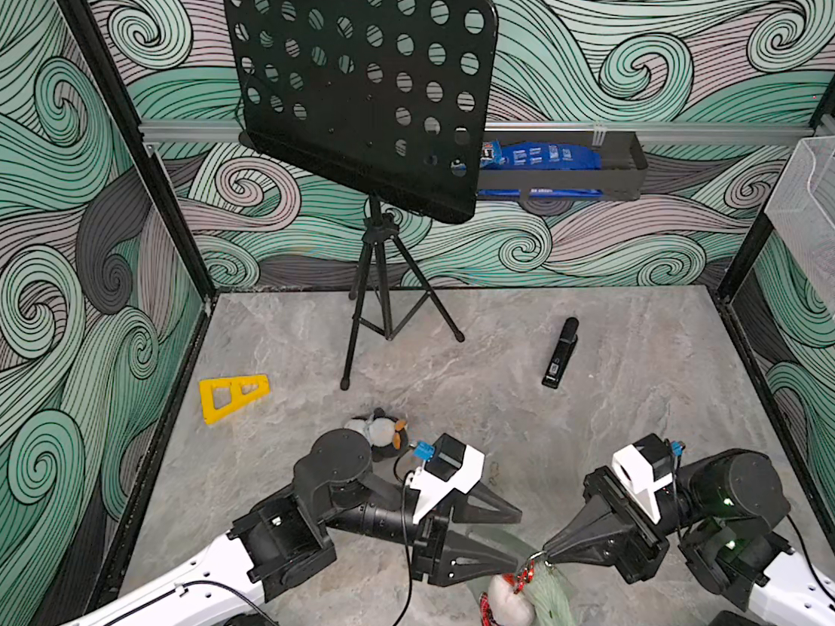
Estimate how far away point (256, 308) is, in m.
1.204
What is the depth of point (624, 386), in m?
1.067
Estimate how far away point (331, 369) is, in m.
1.096
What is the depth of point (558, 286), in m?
1.262
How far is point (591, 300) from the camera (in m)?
1.217
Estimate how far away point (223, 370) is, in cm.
109.5
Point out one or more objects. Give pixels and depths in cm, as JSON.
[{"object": "yellow plastic triangle frame", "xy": [224, 397], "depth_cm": 103.7}, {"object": "black stapler", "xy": [569, 334], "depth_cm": 108.6}]
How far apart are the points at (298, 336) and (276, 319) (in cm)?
7.7
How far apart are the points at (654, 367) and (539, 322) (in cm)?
25.0
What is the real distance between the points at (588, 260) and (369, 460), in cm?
86.4
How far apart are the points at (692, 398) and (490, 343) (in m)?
0.405
